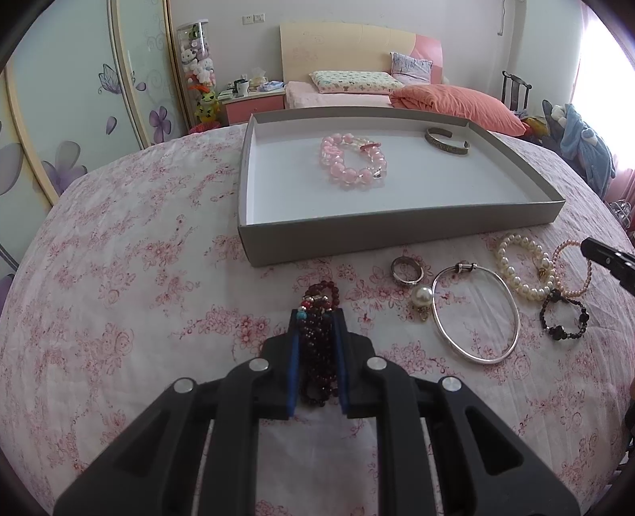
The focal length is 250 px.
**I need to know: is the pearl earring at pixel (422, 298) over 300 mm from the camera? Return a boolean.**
False

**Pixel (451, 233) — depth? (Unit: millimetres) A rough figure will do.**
159 mm

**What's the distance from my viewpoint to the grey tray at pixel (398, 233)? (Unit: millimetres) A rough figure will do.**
148 mm

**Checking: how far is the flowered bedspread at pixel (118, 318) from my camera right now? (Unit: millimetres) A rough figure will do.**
123 mm

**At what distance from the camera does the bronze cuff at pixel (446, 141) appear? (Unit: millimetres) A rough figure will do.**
280 mm

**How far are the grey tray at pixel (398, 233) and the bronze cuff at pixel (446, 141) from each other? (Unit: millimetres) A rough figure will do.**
235 mm

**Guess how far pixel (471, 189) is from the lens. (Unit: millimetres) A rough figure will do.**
210 mm

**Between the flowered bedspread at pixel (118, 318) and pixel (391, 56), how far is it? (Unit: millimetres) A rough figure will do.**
2341 mm

